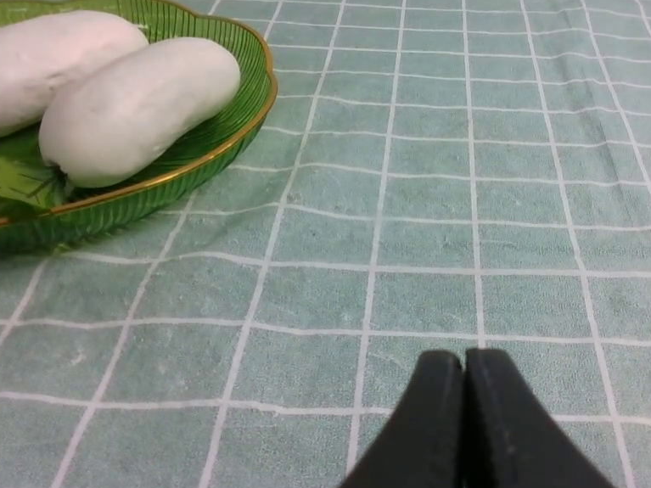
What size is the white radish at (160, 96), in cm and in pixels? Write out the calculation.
Real span ≈ 10.8 cm
Opposite edges: (46, 162), (233, 56)
Span in the image = √((233 - 46)² + (162 - 56)²) = 215 px
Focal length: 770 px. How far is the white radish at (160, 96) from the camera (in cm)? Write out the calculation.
Depth = focal length × real span / span in the image = 770 × 10.8 / 215 = 38.7 cm
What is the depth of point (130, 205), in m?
0.33
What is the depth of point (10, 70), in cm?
39.1
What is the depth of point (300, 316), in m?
0.32
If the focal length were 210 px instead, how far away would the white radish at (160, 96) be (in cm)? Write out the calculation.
Depth = focal length × real span / span in the image = 210 × 10.8 / 215 = 10.5 cm
